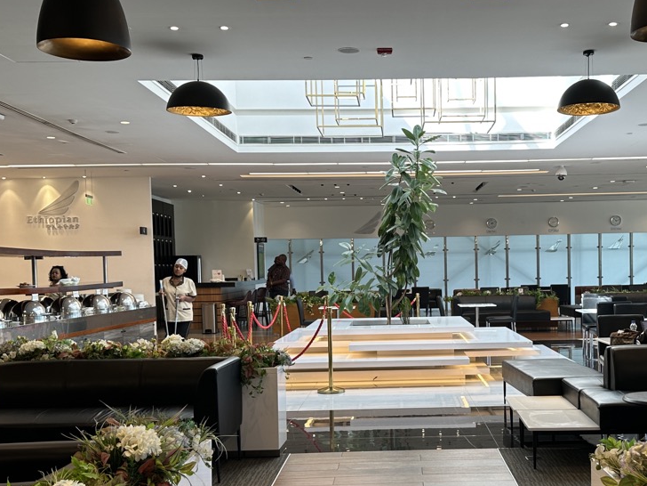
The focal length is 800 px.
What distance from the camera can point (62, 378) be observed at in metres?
6.47

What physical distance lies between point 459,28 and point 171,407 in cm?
395

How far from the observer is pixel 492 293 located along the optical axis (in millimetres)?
18940

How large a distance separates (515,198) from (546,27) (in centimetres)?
1640

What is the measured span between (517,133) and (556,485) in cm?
983

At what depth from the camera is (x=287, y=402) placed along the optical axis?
8.53 m

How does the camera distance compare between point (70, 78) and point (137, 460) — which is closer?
point (137, 460)

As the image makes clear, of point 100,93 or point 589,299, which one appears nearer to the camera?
point 100,93

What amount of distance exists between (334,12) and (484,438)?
3.79 metres

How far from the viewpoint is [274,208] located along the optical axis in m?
25.0

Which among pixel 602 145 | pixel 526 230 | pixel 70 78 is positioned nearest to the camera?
pixel 70 78

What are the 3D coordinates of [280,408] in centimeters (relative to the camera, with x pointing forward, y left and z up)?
(675, 36, -140)

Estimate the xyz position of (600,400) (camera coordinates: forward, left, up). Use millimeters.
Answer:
(5840, -2120, -1200)

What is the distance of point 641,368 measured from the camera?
20.6ft

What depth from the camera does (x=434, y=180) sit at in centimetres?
1134

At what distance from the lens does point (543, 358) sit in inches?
357

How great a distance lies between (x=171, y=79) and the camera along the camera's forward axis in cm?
892

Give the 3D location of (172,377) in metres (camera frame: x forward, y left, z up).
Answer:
(6.42, 1.18, -1.07)

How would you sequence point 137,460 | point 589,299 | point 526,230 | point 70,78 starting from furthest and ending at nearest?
1. point 526,230
2. point 589,299
3. point 70,78
4. point 137,460

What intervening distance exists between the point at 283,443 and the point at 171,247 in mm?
17139

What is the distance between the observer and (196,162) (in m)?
15.3

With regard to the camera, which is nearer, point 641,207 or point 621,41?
point 621,41

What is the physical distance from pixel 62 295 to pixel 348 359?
3.58 metres
